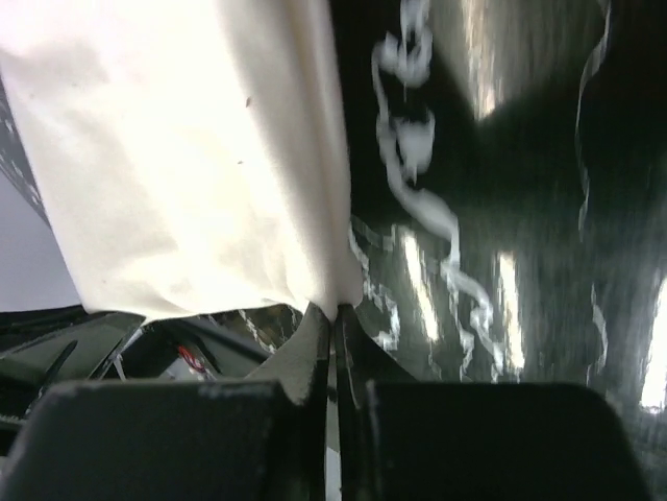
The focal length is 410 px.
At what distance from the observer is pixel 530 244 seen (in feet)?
0.447

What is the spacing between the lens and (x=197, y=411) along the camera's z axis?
0.033m

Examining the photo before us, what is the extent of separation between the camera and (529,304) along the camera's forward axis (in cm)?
15.3

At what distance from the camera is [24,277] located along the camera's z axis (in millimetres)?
689

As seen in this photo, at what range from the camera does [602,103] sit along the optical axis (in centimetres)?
9.8

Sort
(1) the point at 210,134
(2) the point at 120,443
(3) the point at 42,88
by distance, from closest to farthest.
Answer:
(2) the point at 120,443 → (1) the point at 210,134 → (3) the point at 42,88

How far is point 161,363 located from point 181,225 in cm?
42.8

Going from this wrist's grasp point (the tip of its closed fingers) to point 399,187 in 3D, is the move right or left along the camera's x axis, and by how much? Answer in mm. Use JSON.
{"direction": "right", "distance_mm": 25}

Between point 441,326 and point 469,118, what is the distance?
0.105m

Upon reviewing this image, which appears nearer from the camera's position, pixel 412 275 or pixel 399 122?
pixel 399 122

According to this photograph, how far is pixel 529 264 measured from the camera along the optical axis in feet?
0.464

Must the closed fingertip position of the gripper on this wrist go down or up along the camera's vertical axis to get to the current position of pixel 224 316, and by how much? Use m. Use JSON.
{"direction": "down", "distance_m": 0.040}

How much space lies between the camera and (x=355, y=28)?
0.125 m

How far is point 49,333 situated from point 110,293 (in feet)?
0.129

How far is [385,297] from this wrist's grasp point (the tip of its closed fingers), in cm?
6.5

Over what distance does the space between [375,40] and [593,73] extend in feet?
0.199

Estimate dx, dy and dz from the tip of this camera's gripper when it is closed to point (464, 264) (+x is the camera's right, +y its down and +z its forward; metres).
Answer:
(0.052, -0.016, 0.011)

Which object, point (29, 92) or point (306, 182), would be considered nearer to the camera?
point (306, 182)

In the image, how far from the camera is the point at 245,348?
422 millimetres

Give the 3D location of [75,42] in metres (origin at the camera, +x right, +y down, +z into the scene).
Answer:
(-0.107, -0.087, 0.165)

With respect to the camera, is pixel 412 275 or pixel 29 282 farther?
pixel 29 282

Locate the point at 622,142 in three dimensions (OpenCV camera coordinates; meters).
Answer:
(0.071, -0.028, 0.101)

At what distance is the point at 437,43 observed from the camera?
11.3cm

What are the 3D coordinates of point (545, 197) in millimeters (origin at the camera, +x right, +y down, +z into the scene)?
(63, -17, 123)

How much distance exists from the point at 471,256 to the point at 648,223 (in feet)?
0.190

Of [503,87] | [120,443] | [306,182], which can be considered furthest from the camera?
[306,182]

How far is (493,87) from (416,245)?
0.240 ft
